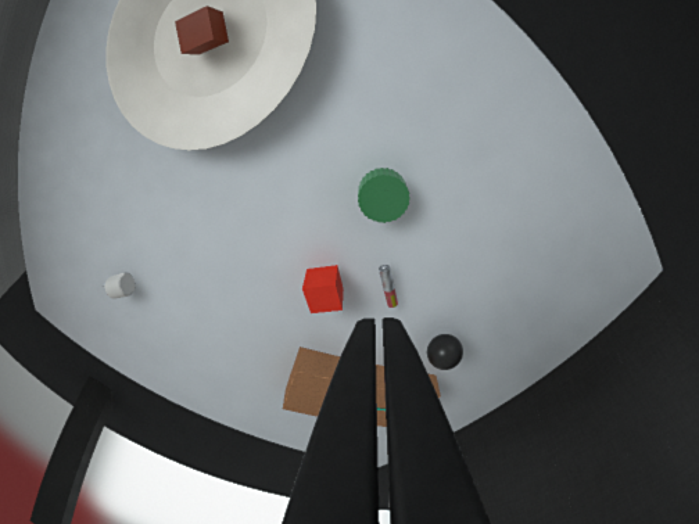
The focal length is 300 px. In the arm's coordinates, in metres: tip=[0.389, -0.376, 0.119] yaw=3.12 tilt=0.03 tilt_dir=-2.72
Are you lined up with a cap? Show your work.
Cap: pixel (383, 196)
Spot straight below the gripper: (370, 192)
Gap right in the image ≈ 0.009 m
Gap up in the image ≈ -0.003 m
Image right, in the arm's axes = (cos(yaw), sin(yaw)) = (cos(3.12), sin(3.12)) = (-1.000, 0.022)
Image up, in the arm's axes = (-sin(yaw), cos(yaw)) = (-0.022, -1.000)
Move = gap right × image right + gap up × image up = 0.009 × (-1.000, 0.022) + (-0.003) × (-0.022, -1.000) = (-0.009, 0.003) m
Goal = tip + move = (0.389, -0.376) + (-0.009, 0.003) = (0.380, -0.373) m
Distance to move = √((-0.009)² + 0.003²) = 0.009 m
Lined up (within 0.02 m)? 0.009 < 0.02, so yes
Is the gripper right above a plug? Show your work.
Plug: pixel (119, 286)
Spot straight below the gripper: (370, 192)
Gap right in the image ≈ -0.270 m
Gap up in the image ≈ -0.074 m
Image right, in the arm's axes = (cos(yaw), sin(yaw)) = (cos(3.12), sin(3.12)) = (-1.000, 0.022)
Image up, in the arm's axes = (-sin(yaw), cos(yaw)) = (-0.022, -1.000)
Move = gap right × image right + gap up × image up = -0.270 × (-1.000, 0.022) + (-0.074) × (-0.022, -1.000) = (0.272, 0.068) m
Goal = tip + move = (0.389, -0.376) + (0.272, 0.068) = (0.661, -0.308) m
Distance to move = √(0.272² + 0.068²) = 0.280 m
Lined up (within 0.02 m)? 0.280 ≥ 0.02, so no
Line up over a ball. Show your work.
Ball: pixel (444, 351)
Spot straight below the gripper: (370, 192)
Gap right in the image ≈ 0.070 m
Gap up in the image ≈ -0.164 m
Image right, in the arm's axes = (cos(yaw), sin(yaw)) = (cos(3.12), sin(3.12)) = (-1.000, 0.022)
Image up, in the arm's axes = (-sin(yaw), cos(yaw)) = (-0.022, -1.000)
Move = gap right × image right + gap up × image up = 0.070 × (-1.000, 0.022) + (-0.164) × (-0.022, -1.000) = (-0.066, 0.166) m
Goal = tip + move = (0.389, -0.376) + (-0.066, 0.166) = (0.323, -0.210) m
Distance to move = √((-0.066)² + 0.166²) = 0.179 m
Lined up before the move (within 0.02 m)? 0.179 ≥ 0.02, so no
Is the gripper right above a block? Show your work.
Block: pixel (323, 289)
Spot straight below the gripper: (370, 192)
Gap right in the image ≈ -0.040 m
Gap up in the image ≈ -0.077 m
Image right, in the arm's axes = (cos(yaw), sin(yaw)) = (cos(3.12), sin(3.12)) = (-1.000, 0.022)
Image up, in the arm's axes = (-sin(yaw), cos(yaw)) = (-0.022, -1.000)
Move = gap right × image right + gap up × image up = -0.040 × (-1.000, 0.022) + (-0.077) × (-0.022, -1.000) = (0.042, 0.076) m
Goal = tip + move = (0.389, -0.376) + (0.042, 0.076) = (0.431, -0.300) m
Distance to move = √(0.042² + 0.076²) = 0.087 m
Lined up (within 0.02 m)? 0.087 ≥ 0.02, so no
